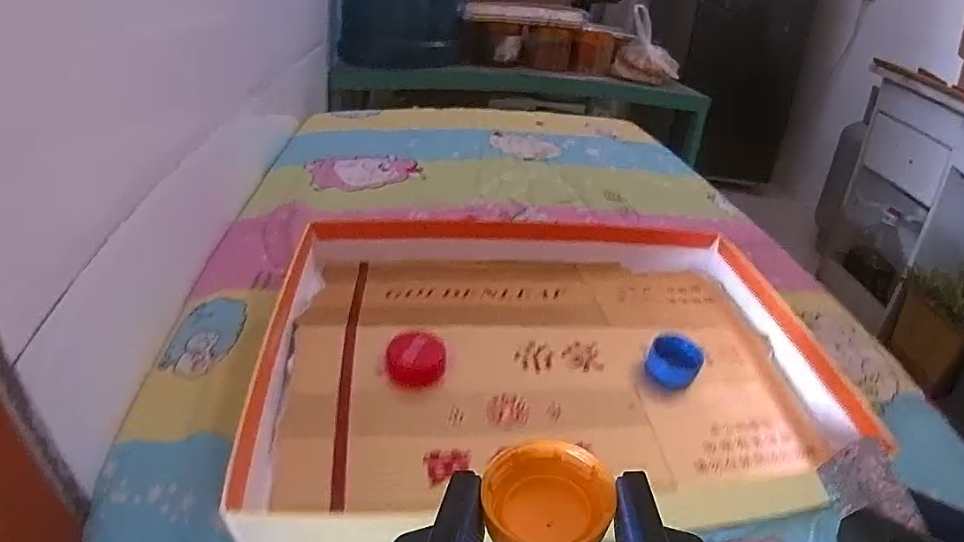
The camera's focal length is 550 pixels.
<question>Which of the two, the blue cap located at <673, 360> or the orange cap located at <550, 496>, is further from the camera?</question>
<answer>the blue cap</answer>
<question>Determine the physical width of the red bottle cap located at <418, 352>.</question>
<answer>30 mm</answer>
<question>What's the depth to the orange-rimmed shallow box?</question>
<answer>322 mm</answer>
